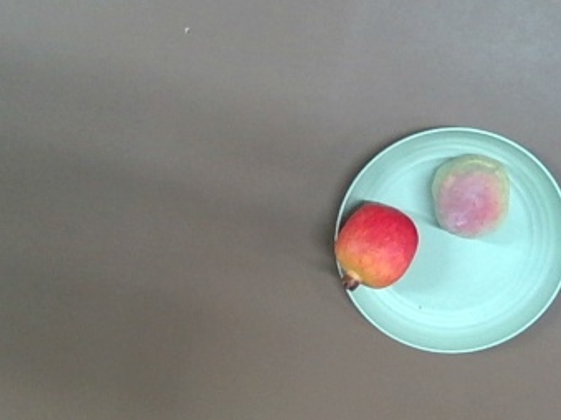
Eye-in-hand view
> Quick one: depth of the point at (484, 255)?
~61.7 centimetres.
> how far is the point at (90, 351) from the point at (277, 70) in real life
~37.9 centimetres.
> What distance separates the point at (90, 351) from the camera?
~73.7 centimetres.
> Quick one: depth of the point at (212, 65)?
~63.7 centimetres.
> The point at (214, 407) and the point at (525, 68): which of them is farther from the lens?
The point at (214, 407).
